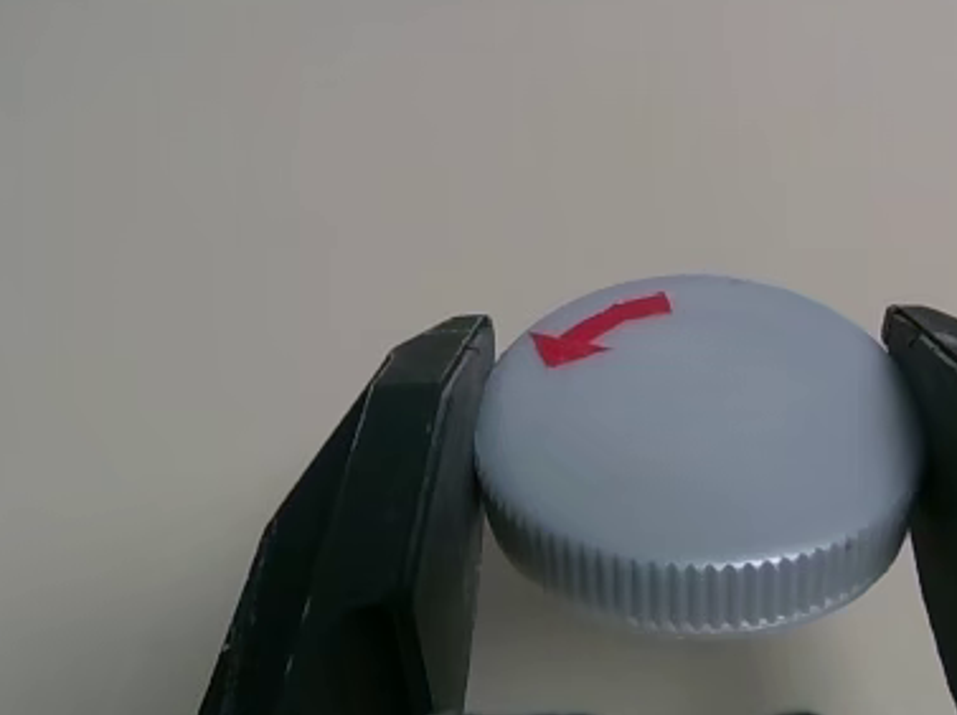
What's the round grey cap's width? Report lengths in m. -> ~0.048 metres
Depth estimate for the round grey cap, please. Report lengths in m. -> ~0.108 metres
